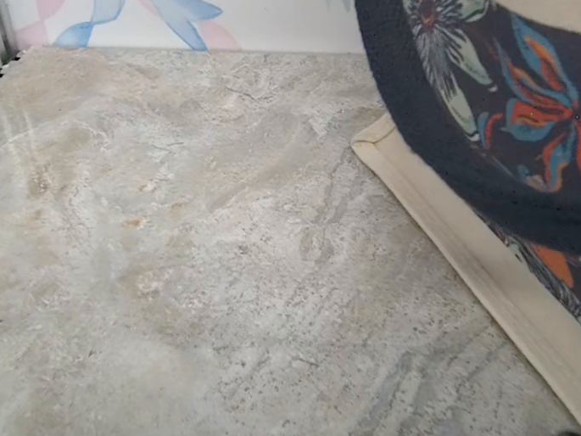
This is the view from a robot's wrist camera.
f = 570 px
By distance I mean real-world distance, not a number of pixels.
From the spot at (341, 75) to the spot at (499, 83) it is 24.7 centimetres.
Checking the spot at (341, 75) against the spot at (499, 83), the one with less depth is the spot at (499, 83).
The camera sees the spot at (391, 93) at a depth of 19.3 centimetres.
The spot at (305, 51) lies at roughly 48.7 centimetres from the camera.
Along the camera's viewing axis, the spot at (270, 140) is 36.6 centimetres out.
Of the pair the spot at (14, 388) and the spot at (169, 124), the one farther out is the spot at (169, 124).
The straight-line distance between the spot at (305, 51) and the spot at (14, 388) is 34.1 centimetres.
